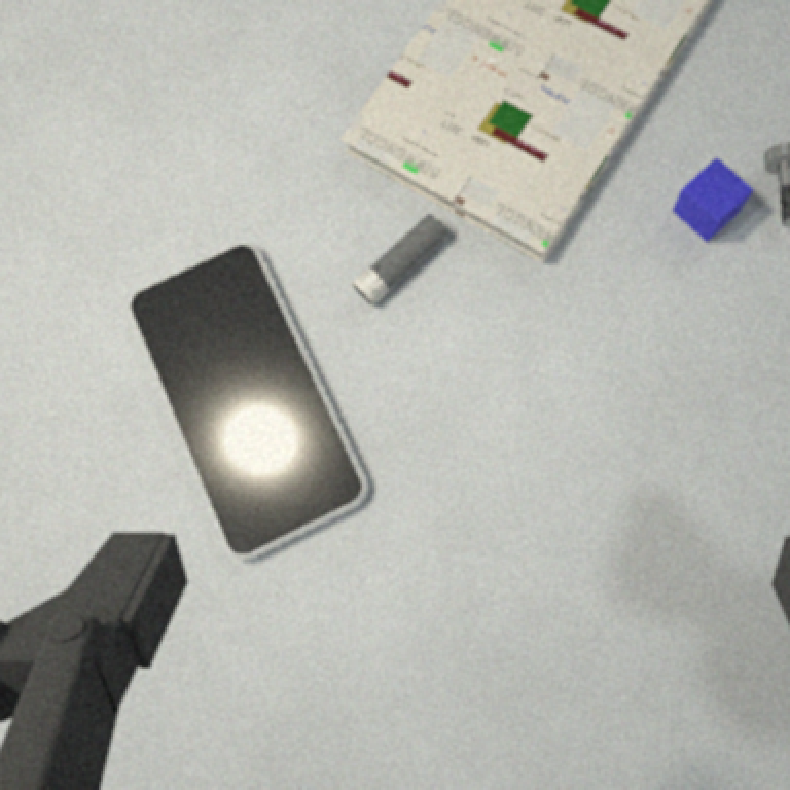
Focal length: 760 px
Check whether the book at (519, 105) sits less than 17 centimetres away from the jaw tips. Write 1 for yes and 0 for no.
0
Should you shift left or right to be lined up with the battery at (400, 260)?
left
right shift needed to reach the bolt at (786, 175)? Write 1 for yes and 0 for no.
1
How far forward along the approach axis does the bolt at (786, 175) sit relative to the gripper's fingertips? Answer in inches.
10 inches
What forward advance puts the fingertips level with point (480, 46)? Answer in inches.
13 inches
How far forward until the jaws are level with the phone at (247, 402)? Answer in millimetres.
195 millimetres
